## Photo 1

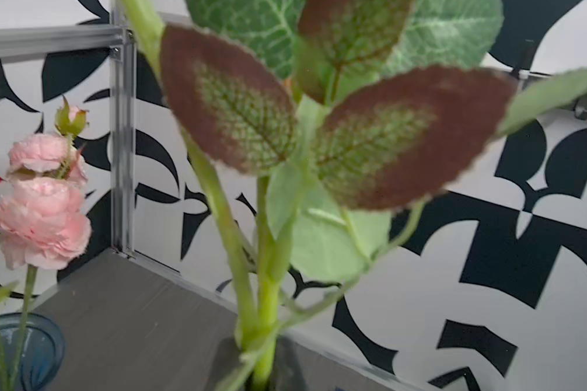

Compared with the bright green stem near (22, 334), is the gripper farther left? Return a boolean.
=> false
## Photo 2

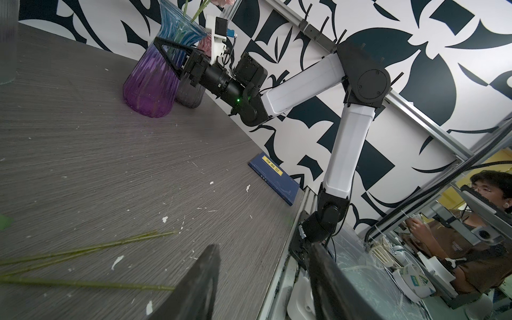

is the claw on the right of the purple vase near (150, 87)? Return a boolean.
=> true
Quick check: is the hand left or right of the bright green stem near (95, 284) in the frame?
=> right
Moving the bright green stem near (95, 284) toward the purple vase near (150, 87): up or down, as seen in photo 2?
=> up
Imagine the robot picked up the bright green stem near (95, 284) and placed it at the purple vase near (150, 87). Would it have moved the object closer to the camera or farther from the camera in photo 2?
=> farther
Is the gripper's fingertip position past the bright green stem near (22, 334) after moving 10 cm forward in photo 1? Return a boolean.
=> false
